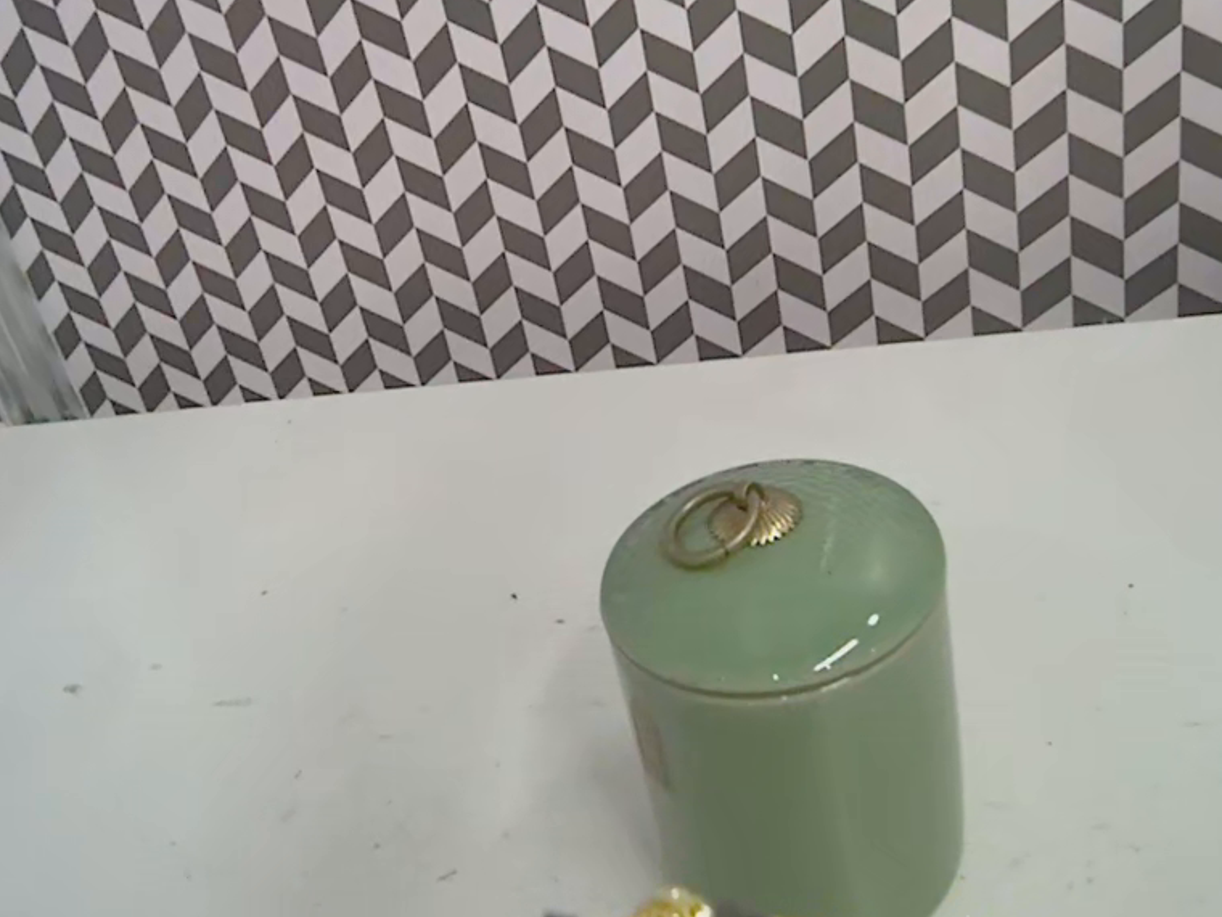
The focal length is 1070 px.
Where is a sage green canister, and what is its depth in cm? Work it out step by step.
Pixel: (791, 687)
Opposite edges: (628, 717), (955, 692)
Size in pixels = sqrt((955 - 628)**2 + (717 - 692)**2) = 328 px
Real size ~ 7.3 cm
Distance = focal length * real size / size in pixels = 1070 * 7.3 / 328 = 23.8 cm
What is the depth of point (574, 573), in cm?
40.3
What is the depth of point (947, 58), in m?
0.522
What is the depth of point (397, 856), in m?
0.307
